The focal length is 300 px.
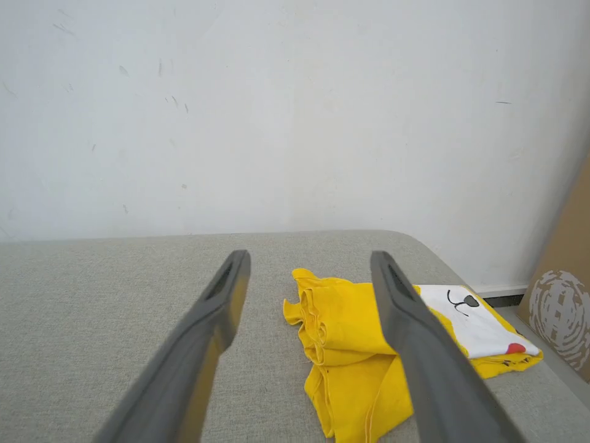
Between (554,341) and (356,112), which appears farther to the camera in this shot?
(554,341)

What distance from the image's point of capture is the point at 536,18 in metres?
0.54

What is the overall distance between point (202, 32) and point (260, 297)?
456 millimetres

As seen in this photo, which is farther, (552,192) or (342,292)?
(552,192)

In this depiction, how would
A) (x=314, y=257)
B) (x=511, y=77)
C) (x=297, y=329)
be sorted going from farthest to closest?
(x=511, y=77) → (x=314, y=257) → (x=297, y=329)

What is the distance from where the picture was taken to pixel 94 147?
1.918 feet

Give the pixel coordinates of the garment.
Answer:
(345,326)

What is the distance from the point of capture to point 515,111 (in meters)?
0.62

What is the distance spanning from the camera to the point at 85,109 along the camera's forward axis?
554mm

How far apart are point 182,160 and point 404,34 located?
487 millimetres

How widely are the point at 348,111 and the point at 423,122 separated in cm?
16.5

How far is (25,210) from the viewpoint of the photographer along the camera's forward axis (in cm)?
62.7

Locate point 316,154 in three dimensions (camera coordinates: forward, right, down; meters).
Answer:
(0.629, 0.046, -0.139)

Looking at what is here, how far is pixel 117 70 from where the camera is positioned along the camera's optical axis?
20.92 inches

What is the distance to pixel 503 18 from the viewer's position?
538 mm

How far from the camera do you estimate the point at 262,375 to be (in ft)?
0.88

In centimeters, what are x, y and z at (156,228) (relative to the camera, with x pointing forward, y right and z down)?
(67.1, -30.0, 1.5)

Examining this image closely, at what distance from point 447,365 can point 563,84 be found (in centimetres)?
83.5
